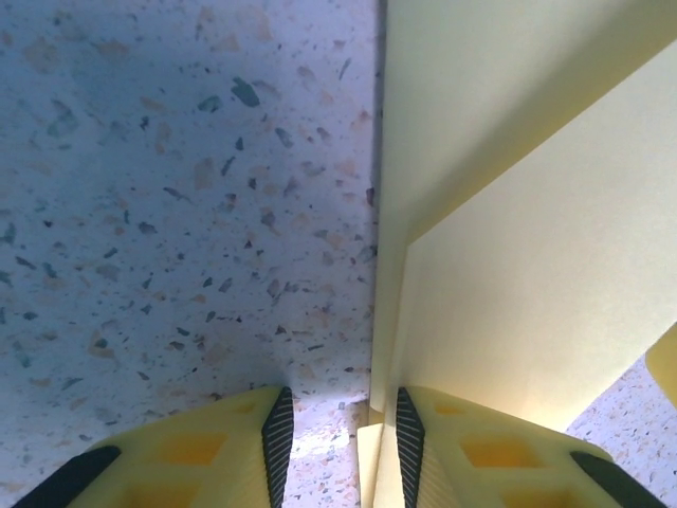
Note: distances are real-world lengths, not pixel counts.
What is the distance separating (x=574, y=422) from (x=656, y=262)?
58 millimetres

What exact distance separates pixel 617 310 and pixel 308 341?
0.089 m

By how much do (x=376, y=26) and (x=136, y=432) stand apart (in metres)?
0.078

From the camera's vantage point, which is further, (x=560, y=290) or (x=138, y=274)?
(x=560, y=290)

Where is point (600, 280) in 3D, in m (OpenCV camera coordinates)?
(0.069, 0.007, 0.107)

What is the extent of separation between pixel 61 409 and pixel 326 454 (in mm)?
59

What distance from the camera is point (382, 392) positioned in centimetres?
10.1

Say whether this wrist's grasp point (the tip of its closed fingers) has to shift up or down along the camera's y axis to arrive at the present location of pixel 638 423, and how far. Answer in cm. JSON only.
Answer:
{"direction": "down", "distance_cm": 2.8}

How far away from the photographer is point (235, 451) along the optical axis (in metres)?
0.062

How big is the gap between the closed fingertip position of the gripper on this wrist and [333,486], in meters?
0.031

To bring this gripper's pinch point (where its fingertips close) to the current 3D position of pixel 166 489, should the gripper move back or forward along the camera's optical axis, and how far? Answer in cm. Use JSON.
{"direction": "back", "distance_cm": 3.7}

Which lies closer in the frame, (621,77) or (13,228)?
(13,228)

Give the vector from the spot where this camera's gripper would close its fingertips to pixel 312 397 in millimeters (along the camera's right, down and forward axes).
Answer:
(-7, -1, 1)

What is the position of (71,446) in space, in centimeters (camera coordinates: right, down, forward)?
(-5.2, 3.8, 8.0)

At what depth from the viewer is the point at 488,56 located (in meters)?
0.076

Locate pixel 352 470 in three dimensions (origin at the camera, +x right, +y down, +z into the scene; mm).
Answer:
(4, 57, 108)

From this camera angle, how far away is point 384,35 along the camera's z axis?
7.0 cm

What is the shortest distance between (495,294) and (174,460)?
75mm

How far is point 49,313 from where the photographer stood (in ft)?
0.227

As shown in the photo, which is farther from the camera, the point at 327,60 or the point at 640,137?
the point at 640,137

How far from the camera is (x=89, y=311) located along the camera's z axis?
0.234 ft

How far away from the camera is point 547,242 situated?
3.82 inches

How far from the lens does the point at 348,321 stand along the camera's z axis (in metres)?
0.090

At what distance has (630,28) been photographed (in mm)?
83

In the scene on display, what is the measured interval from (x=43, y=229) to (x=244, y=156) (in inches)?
1.33
